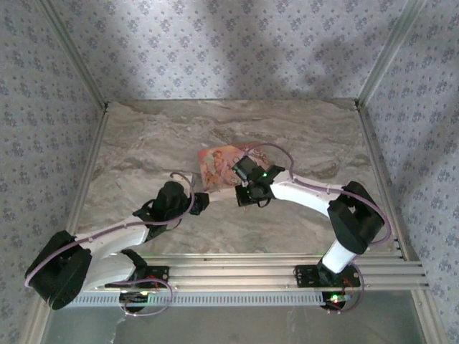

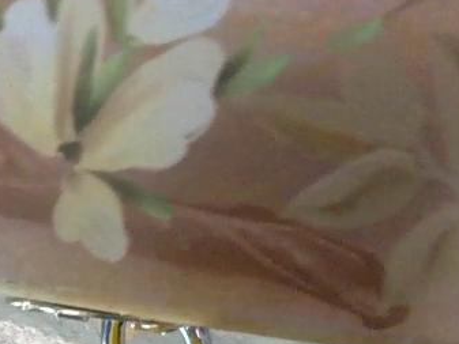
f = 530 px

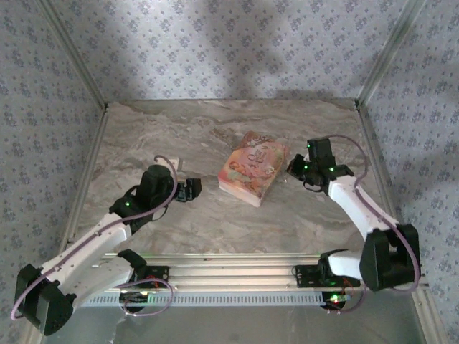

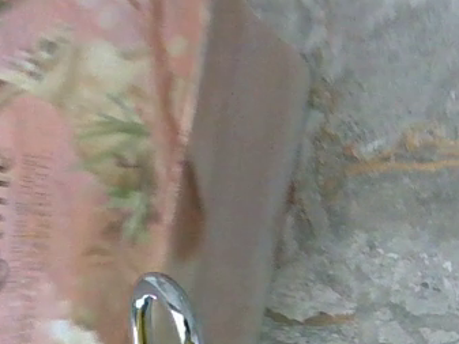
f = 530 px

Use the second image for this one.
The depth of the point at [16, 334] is 145 millimetres.
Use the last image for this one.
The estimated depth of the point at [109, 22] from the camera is 157 millimetres.
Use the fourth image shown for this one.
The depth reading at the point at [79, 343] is 150 millimetres.
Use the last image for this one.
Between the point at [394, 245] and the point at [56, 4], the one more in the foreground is the point at [56, 4].
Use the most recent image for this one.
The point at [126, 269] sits 145 millimetres from the camera.
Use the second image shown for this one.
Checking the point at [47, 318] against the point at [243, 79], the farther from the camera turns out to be the point at [47, 318].
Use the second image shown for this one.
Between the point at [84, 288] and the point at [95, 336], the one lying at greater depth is the point at [95, 336].
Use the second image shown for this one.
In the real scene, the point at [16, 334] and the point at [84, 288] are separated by 93 millimetres, point to point.
